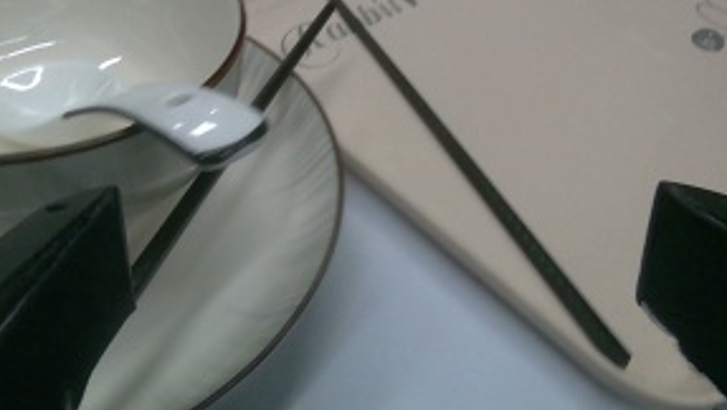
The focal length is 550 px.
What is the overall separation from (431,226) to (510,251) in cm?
3.2

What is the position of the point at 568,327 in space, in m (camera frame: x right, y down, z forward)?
(0.068, 0.041, 0.192)

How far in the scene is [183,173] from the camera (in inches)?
5.70

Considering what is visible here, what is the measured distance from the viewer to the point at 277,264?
173 mm

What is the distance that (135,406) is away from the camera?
142 millimetres

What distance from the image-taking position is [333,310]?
0.18m

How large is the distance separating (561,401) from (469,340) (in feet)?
0.11

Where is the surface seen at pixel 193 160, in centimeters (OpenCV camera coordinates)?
(-3.1, -0.8, 9.8)

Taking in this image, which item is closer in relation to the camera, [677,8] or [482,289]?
[482,289]

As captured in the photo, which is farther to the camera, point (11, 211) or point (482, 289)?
point (482, 289)

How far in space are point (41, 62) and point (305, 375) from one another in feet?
0.45

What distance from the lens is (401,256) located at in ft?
0.66

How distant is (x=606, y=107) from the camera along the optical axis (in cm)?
28.2

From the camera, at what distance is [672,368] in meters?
0.20

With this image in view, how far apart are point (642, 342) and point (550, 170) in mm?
79

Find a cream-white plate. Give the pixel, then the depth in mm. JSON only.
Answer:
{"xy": [262, 234], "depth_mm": 185}

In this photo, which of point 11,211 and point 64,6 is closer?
point 11,211

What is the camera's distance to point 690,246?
8.3 centimetres
